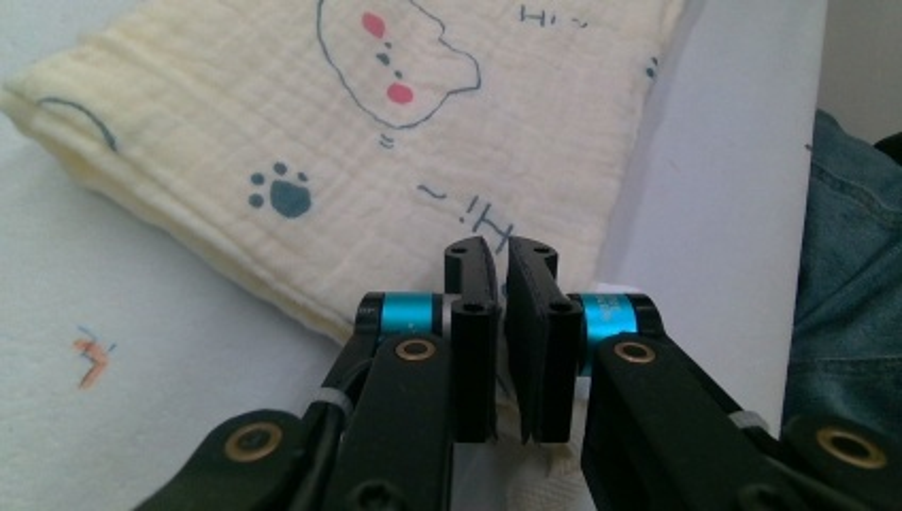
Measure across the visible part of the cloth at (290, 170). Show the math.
Physical size ~ 15.2 cm
Endpoints: (69, 170), (622, 170)
Size in the image = 622 - 69 = 553 px
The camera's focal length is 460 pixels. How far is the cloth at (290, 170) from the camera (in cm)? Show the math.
Depth = focal length * physical size / size in the image = 460 * 15.2 / 553 = 12.6 cm
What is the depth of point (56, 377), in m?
0.097
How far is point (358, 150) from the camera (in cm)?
13.1
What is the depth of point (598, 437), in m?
0.071
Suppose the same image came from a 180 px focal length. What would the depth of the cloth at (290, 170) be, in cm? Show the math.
Depth = focal length * physical size / size in the image = 180 * 15.2 / 553 = 4.9 cm
